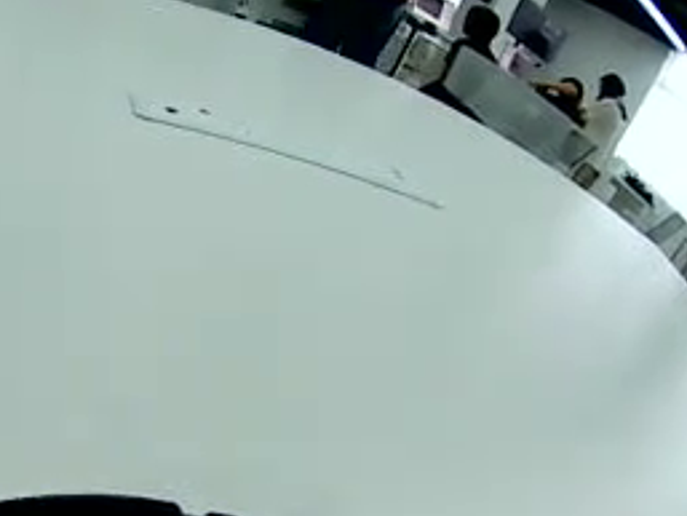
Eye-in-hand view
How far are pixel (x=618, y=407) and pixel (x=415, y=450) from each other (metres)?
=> roughly 0.277 m
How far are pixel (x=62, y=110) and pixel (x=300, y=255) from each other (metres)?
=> roughly 0.189 m
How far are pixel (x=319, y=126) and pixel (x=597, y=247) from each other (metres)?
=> roughly 0.587 m
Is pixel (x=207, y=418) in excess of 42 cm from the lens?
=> no
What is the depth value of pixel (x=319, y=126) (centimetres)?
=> roughly 56.5 cm
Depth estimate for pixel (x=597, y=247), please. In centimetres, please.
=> roughly 91.0 cm
